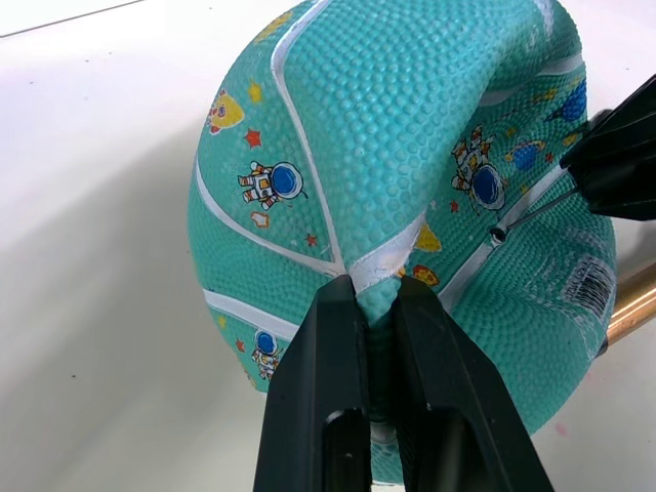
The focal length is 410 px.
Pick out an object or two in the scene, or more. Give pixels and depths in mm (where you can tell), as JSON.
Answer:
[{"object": "ball", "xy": [409, 154], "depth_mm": 79}, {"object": "needle", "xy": [546, 207]}]

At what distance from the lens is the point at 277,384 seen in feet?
0.216

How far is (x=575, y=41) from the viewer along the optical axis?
0.467 feet

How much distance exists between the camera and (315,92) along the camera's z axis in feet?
0.286

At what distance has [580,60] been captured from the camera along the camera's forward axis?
0.491 ft

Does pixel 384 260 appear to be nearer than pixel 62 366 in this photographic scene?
Yes

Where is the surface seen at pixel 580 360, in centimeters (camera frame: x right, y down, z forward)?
(7.5, 3.4, 12.0)

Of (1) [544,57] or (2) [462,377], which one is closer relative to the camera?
(2) [462,377]

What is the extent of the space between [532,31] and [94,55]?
0.309 m

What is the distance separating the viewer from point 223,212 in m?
0.121

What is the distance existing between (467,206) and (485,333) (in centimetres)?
4.8

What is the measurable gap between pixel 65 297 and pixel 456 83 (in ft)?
0.685

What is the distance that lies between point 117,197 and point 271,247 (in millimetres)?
166

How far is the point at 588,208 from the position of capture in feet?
0.476

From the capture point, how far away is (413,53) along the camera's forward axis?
0.085m

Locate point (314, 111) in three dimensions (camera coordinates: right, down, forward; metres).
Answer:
(-0.003, -0.029, 0.087)

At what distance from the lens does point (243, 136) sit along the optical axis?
0.358ft

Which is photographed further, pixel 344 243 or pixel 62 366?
pixel 62 366
